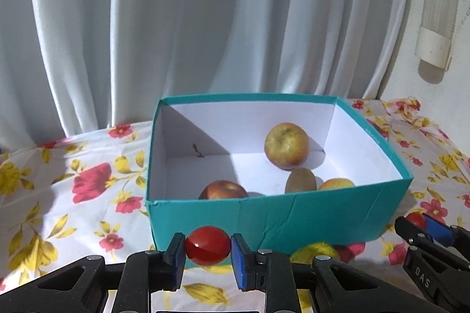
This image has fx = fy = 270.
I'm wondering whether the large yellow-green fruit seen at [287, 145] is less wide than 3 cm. no
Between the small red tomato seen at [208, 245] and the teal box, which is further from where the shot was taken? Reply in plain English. My answer is the teal box.
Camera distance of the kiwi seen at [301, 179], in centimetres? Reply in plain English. Around 34.0 cm.
